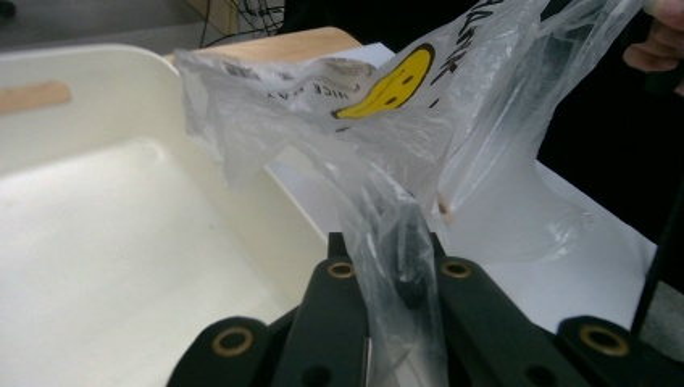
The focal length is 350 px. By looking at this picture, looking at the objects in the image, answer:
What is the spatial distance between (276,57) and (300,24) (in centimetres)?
103.7

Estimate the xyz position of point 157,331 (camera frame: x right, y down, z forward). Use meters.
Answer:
(-0.124, 0.092, 0.233)

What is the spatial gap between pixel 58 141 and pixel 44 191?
0.135 feet

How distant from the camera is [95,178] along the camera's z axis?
0.950ft

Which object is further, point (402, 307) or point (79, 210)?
point (79, 210)

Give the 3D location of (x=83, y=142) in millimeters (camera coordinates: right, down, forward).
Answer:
(-217, -43, 291)

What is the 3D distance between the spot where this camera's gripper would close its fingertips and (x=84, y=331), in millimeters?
220

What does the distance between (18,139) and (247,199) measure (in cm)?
17.8

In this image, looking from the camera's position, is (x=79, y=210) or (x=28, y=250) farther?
(x=79, y=210)

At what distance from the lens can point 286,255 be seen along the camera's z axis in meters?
0.243

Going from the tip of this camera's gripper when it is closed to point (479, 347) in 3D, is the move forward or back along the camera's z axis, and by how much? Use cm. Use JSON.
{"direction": "back", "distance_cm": 5.9}

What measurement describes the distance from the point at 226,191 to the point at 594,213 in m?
0.454

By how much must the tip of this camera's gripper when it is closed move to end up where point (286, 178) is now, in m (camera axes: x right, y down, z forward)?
(-0.065, -0.023, 0.236)

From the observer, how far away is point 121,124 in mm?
303

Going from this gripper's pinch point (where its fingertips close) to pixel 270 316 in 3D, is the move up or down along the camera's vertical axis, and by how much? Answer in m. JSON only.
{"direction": "down", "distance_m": 0.084}

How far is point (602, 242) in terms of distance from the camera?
41.7 centimetres

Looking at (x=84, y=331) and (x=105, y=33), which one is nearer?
(x=84, y=331)

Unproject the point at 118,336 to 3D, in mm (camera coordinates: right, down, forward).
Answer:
(-145, 92, 225)

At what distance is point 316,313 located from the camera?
0.063m

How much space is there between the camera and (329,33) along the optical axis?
0.628 m

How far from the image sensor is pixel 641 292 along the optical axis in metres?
0.378

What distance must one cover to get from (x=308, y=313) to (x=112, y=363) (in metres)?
0.221

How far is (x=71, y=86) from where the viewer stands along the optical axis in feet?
0.854

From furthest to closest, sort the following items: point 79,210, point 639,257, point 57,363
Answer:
point 639,257 → point 79,210 → point 57,363

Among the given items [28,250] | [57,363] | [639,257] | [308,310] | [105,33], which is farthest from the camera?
[105,33]

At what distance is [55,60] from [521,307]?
1.410ft

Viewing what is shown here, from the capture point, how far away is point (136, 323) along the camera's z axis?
232 mm
